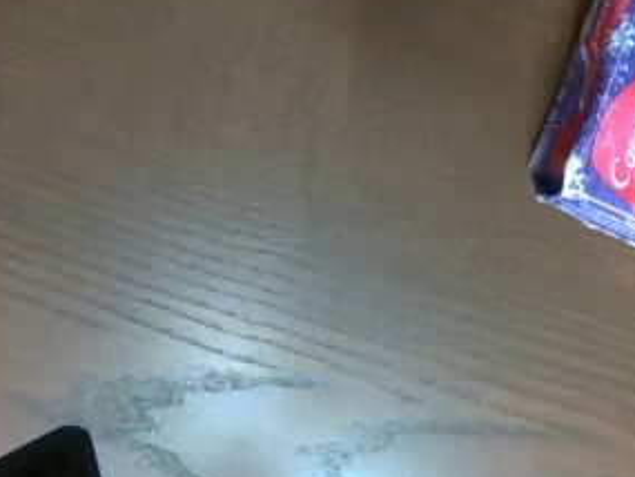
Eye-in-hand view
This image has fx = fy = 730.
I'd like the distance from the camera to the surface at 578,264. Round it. ~12 inches
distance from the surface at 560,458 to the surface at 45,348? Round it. ~9 inches
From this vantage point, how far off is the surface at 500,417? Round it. ~13 inches
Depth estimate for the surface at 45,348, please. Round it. ~13 inches
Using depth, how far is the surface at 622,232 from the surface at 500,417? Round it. ~4 inches
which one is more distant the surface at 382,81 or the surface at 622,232 the surface at 382,81
